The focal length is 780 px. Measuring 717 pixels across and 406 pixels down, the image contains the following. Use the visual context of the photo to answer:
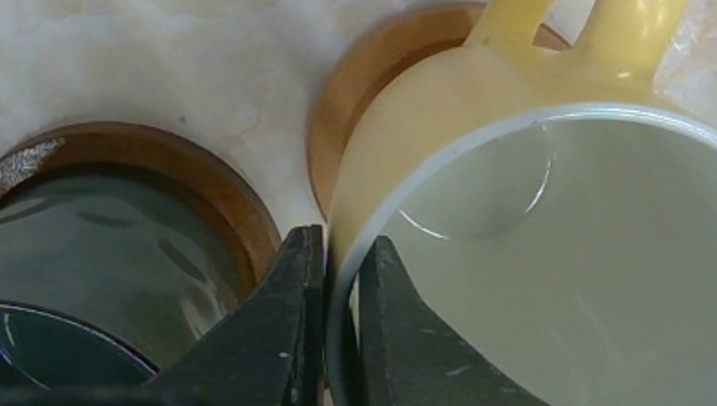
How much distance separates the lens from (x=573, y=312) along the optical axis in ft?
0.61

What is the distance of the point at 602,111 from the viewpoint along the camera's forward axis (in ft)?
0.38

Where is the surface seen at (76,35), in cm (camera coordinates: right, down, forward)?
(-8.3, -4.9, 22.4)

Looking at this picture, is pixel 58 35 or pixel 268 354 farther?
pixel 58 35

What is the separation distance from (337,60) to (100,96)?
0.07m

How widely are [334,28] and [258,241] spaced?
2.72 inches

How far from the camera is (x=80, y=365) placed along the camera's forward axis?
24.1 cm

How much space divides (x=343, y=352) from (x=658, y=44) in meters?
0.07

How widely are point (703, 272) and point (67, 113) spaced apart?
178 mm

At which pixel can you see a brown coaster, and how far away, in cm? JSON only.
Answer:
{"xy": [104, 154], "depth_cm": 22.9}

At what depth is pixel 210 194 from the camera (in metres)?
0.23

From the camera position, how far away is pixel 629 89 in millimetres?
124

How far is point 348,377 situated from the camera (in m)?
0.13

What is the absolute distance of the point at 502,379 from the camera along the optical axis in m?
0.08

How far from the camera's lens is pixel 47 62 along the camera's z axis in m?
0.23

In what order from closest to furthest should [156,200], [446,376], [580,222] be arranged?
1. [446,376]
2. [580,222]
3. [156,200]

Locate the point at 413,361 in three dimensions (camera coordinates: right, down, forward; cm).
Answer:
(0.6, 1.7, 8.5)

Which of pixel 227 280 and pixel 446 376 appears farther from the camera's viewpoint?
pixel 227 280
